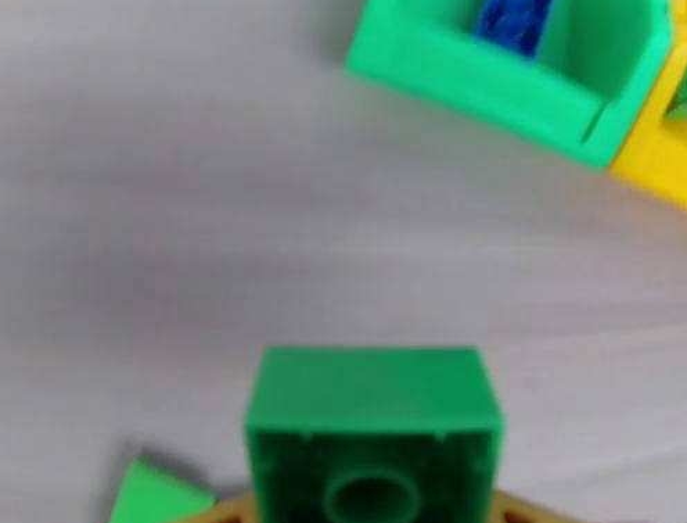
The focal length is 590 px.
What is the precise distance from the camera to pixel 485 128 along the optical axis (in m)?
0.255

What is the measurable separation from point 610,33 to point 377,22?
0.385 ft

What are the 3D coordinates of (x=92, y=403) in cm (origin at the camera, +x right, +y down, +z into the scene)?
(-9.3, 5.3, 19.5)

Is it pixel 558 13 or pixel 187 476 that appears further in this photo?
pixel 558 13

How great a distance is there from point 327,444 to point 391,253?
0.165 m

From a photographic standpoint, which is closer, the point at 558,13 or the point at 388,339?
the point at 388,339

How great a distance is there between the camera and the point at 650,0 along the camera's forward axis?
0.656ft

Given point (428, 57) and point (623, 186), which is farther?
point (623, 186)

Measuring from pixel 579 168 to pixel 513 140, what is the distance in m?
0.038

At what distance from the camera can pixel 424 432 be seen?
6.6cm

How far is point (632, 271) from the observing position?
0.843 feet

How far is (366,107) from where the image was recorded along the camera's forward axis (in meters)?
0.244

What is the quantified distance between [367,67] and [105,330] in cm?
14.1

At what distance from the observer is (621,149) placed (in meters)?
0.224

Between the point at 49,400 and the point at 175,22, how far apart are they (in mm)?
167

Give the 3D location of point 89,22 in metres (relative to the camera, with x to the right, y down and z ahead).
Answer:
(-0.116, -0.106, 0.225)

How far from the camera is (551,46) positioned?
0.274 meters

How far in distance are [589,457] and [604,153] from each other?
0.440 ft

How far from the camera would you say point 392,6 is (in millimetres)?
200

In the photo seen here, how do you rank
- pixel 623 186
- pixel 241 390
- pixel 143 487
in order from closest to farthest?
pixel 143 487, pixel 241 390, pixel 623 186

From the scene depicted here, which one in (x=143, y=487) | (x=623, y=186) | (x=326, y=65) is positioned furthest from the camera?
(x=623, y=186)

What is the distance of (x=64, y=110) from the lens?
0.215 metres

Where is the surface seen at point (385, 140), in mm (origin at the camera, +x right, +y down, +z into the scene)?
(18, -51, 243)
